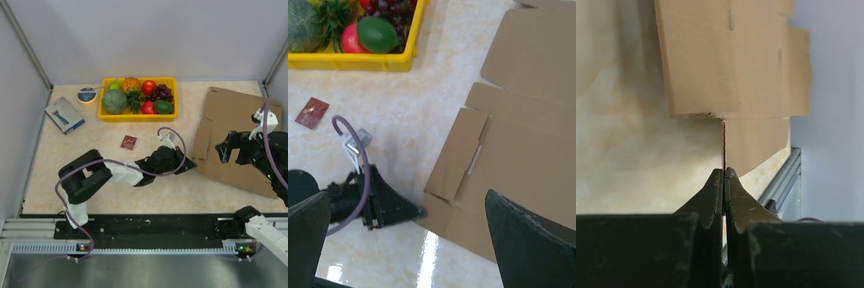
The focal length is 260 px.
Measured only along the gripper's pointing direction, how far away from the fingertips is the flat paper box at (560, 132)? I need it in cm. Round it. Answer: 24cm
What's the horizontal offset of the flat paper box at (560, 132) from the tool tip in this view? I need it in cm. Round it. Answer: 26cm to the right
